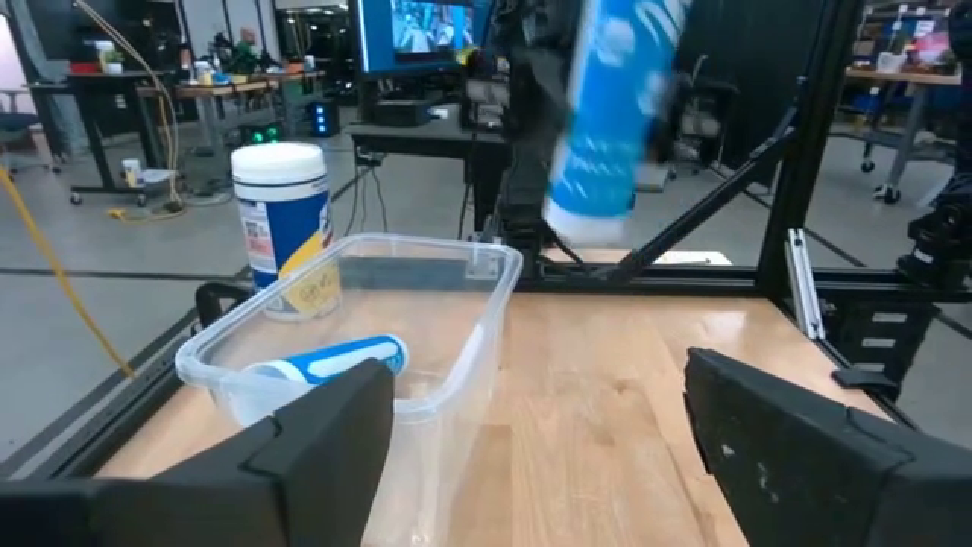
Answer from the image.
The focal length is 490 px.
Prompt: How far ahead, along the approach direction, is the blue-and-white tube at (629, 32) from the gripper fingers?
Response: About 0.17 m.

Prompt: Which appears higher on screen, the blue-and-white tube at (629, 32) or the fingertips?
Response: The blue-and-white tube at (629, 32).

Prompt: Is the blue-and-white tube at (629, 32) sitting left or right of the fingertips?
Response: Right.

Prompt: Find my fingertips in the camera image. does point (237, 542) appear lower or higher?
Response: Lower.

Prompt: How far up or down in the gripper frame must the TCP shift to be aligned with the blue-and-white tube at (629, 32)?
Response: Up: 0.09 m.

